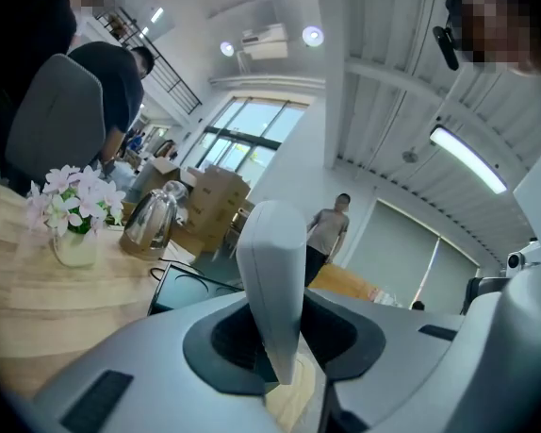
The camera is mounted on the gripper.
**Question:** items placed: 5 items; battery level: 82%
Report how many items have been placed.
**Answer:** 5 items

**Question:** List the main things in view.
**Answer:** Gripper, white object, potted flowers, metal kettle, cardboard boxes, chair, people, windows, ceiling lights

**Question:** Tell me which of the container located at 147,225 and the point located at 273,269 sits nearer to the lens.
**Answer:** point located at 273,269

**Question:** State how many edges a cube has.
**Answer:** A cube has 12 edges.

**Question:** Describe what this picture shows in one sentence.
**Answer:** A wide-angle wrist view shows a gripper holding a white object near a wooden table with potted pink flowers and a metal kettle, with people and cardboard boxes in a bright, high-ceilinged room behind.

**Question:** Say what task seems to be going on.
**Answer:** Gripping and moving a white object

